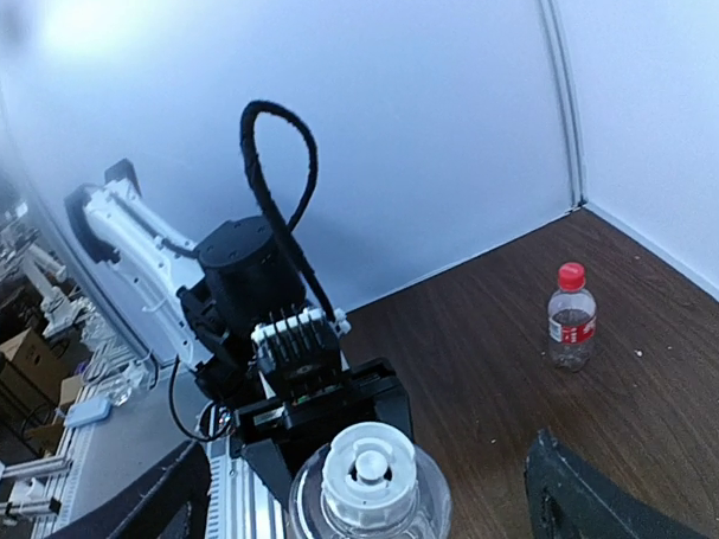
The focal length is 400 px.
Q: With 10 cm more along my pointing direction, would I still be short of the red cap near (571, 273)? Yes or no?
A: yes
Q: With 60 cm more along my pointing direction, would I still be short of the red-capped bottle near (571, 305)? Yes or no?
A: no
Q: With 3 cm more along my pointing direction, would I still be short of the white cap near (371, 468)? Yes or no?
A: no
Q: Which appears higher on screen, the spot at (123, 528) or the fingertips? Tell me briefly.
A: The fingertips are higher in the image.
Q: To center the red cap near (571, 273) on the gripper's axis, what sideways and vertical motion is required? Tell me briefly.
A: You'd move 232 mm right and 99 mm down.
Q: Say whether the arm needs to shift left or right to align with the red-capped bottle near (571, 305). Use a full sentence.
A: To bring the tool in line with the red-capped bottle near (571, 305), nudge it right.
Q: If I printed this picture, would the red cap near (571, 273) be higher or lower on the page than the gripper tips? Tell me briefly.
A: The red cap near (571, 273) is higher in the picture.
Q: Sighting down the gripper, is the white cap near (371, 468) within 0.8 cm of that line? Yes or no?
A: no
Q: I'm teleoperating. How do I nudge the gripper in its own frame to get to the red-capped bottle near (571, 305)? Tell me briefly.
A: Go 242 mm right, 139 mm down and 302 mm forward.
